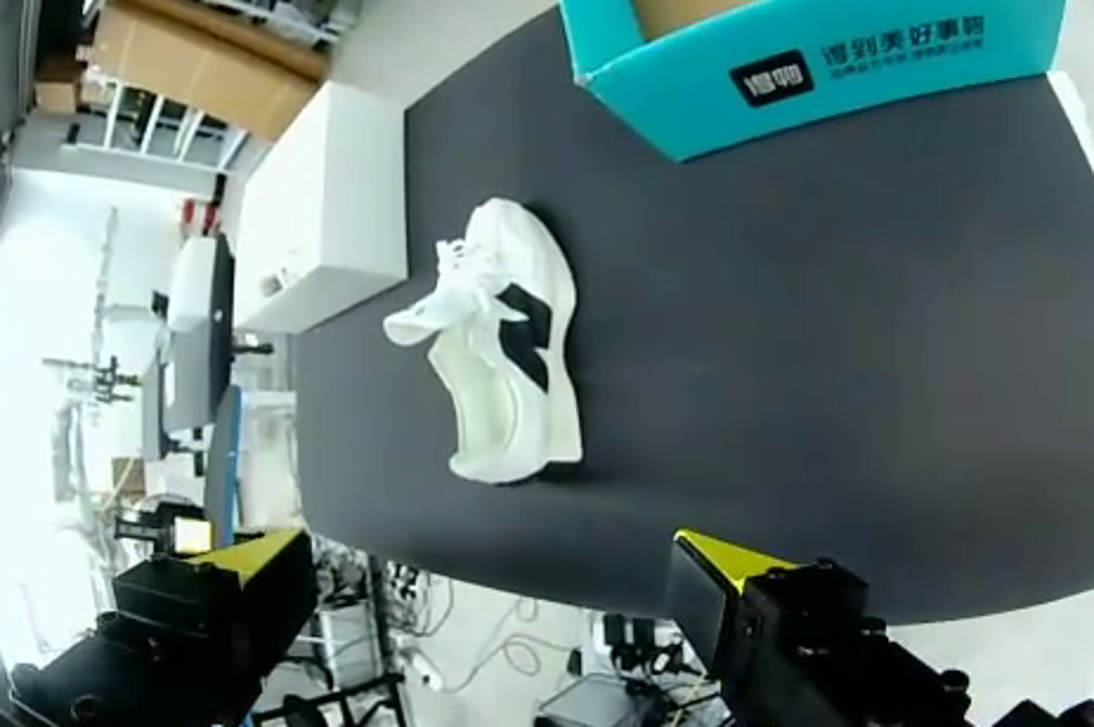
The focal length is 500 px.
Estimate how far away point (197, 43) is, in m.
2.377
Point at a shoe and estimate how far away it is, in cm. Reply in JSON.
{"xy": [504, 362], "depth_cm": 43.3}
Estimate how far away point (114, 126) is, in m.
3.541
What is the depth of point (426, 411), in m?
0.644
